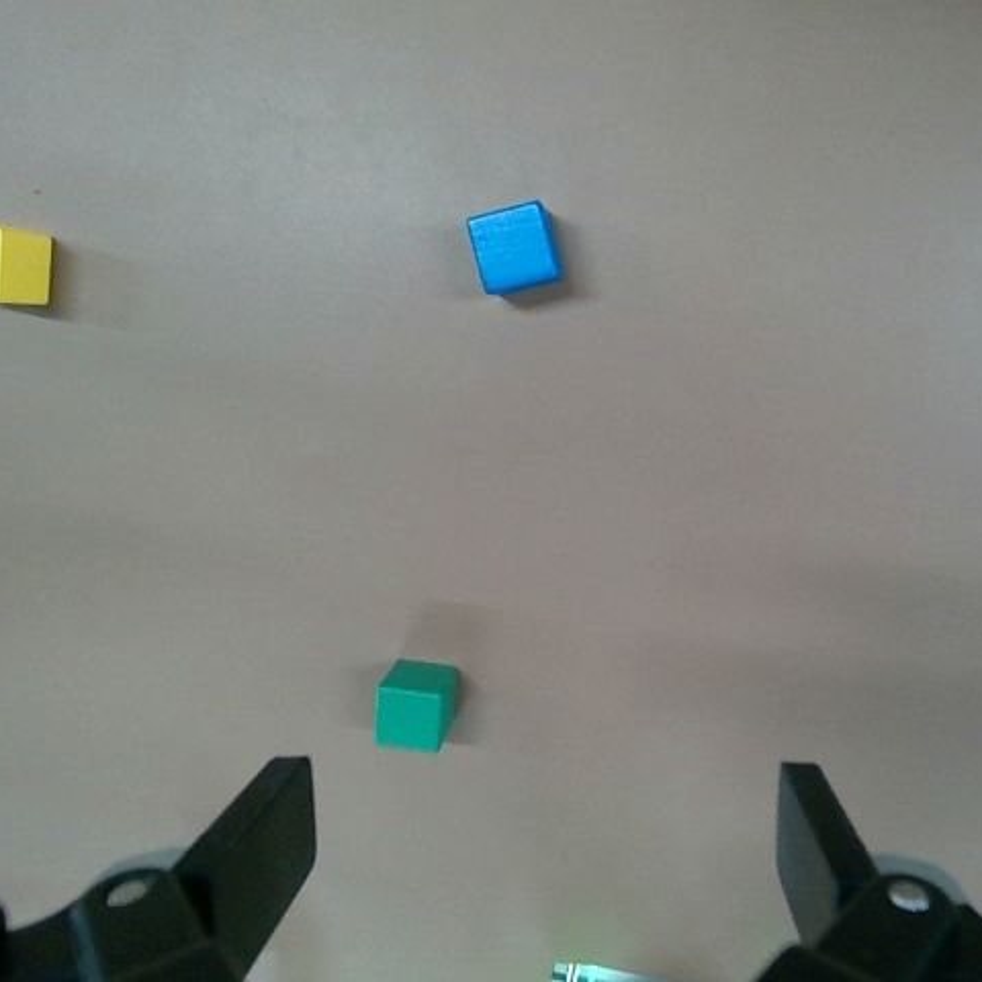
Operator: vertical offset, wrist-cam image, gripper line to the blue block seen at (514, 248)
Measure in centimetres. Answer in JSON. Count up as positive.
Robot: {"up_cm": 17.5}
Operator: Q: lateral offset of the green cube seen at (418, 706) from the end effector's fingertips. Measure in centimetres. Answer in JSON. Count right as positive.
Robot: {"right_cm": -11.7}
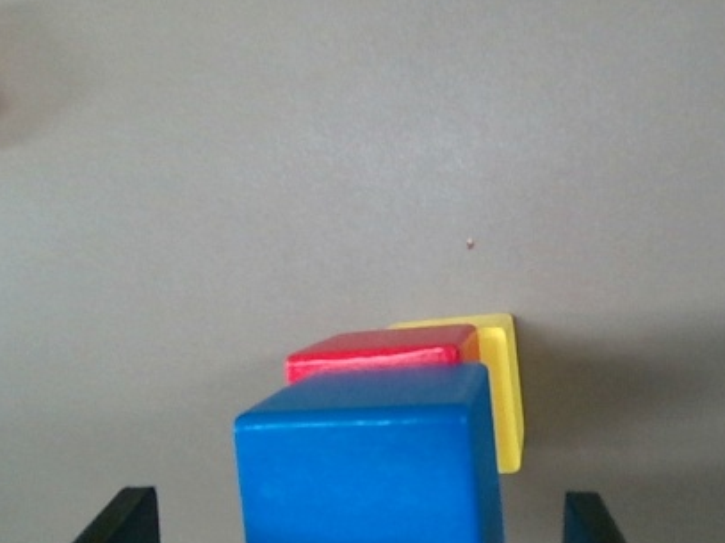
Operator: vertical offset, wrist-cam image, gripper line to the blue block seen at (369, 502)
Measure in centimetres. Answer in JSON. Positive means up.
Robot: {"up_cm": 1.4}
